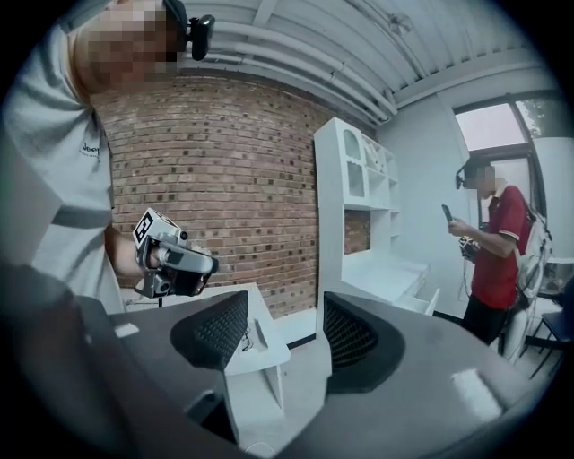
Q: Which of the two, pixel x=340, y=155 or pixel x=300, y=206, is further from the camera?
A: Pixel x=300, y=206, it's more distant.
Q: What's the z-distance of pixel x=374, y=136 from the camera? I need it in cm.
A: It's 155.0 cm away.
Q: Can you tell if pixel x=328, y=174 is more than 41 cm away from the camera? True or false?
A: True
